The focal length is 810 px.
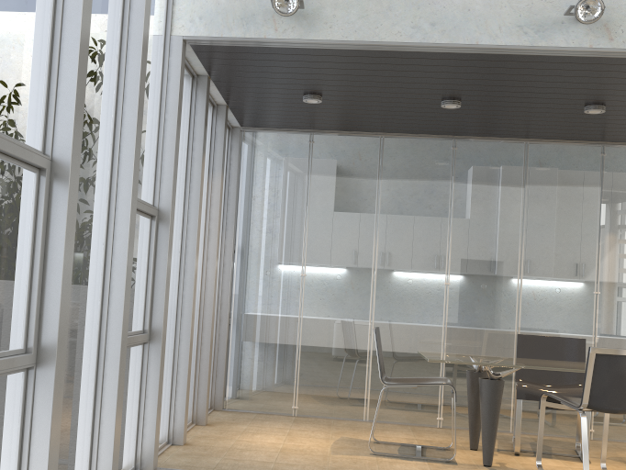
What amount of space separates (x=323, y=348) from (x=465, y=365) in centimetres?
131

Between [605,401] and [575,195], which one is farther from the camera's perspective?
[575,195]

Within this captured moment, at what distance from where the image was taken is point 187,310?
5849 millimetres

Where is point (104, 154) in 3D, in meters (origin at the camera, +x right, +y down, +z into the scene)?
(-1.03, -0.40, 3.96)

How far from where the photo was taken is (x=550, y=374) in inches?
272

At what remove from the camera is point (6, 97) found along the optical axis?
9.23 feet

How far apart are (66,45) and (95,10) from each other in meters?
0.58

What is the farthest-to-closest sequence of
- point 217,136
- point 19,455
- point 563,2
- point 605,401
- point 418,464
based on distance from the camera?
point 217,136, point 418,464, point 605,401, point 563,2, point 19,455

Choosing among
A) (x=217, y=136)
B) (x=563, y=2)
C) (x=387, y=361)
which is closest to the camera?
(x=563, y=2)

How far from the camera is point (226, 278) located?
25.2 ft

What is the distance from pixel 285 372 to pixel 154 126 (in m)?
3.38

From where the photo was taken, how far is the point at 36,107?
3.08m

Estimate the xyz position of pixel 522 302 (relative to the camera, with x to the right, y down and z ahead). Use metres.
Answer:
(1.92, 0.62, 7.60)

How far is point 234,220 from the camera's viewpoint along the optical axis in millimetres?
7736

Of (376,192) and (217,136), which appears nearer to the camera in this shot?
(217,136)

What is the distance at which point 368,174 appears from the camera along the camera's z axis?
7747 mm

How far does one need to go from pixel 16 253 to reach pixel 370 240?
5.02m

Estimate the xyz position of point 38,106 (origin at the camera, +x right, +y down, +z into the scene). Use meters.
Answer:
(-1.06, -0.50, 3.10)

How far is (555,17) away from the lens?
4978 millimetres

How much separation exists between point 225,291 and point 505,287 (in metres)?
2.60

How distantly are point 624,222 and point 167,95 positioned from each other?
15.0 feet

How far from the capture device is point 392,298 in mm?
7640

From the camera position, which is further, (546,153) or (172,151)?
(546,153)
